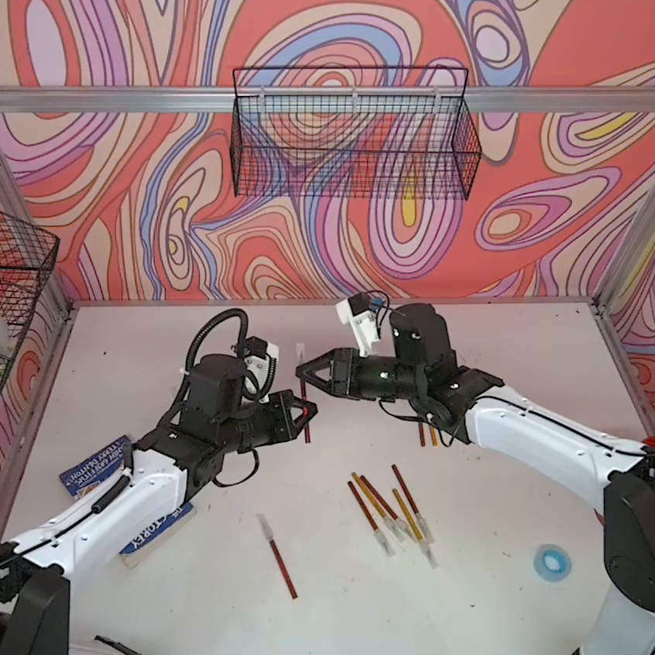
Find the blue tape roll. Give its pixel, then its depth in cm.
(549, 559), 87.0 cm
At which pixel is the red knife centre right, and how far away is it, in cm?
(424, 526), 90.6 cm
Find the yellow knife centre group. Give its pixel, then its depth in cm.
(354, 475), 96.6 cm
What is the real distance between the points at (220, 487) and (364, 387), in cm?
22.6
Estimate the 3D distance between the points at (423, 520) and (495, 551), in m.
0.12
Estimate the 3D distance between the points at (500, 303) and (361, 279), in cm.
31.9
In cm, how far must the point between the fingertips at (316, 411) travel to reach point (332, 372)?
8.4
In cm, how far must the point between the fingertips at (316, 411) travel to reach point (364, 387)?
10.6
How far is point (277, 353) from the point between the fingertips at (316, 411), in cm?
10.8
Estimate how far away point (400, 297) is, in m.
1.27
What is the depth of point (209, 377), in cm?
63.9
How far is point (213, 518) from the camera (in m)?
0.92
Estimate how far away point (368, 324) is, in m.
0.79
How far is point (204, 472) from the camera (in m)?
0.62
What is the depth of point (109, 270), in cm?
119.8
